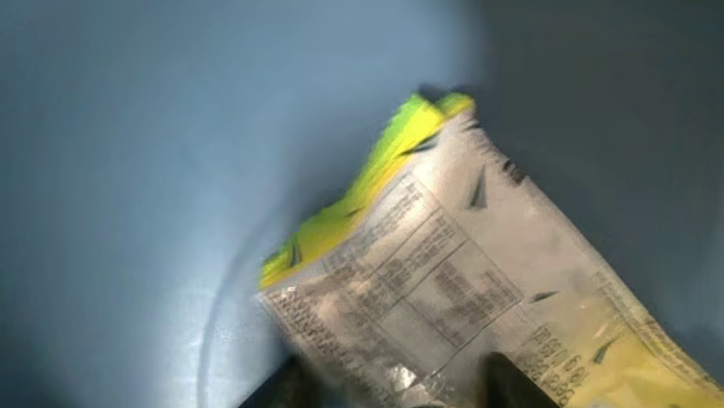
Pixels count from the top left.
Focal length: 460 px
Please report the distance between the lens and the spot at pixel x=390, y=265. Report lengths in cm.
About 8.5 cm.
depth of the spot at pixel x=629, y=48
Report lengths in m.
About 0.090 m.
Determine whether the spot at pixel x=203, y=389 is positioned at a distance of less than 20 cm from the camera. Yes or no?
Yes.
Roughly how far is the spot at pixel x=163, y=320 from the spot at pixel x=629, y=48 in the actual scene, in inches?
About 4.3 in.
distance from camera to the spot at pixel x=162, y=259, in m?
About 0.090 m.
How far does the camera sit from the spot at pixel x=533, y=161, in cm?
About 9.1 cm.
